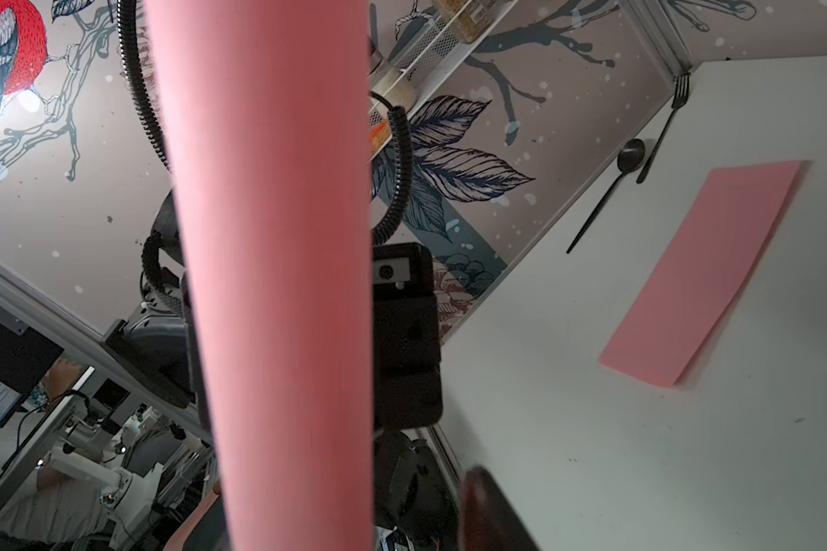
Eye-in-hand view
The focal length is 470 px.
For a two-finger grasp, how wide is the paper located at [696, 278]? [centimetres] Around 9.4 cm.
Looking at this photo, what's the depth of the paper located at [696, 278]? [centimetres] Around 54.8 cm.
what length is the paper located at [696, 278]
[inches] Around 11.9 in.
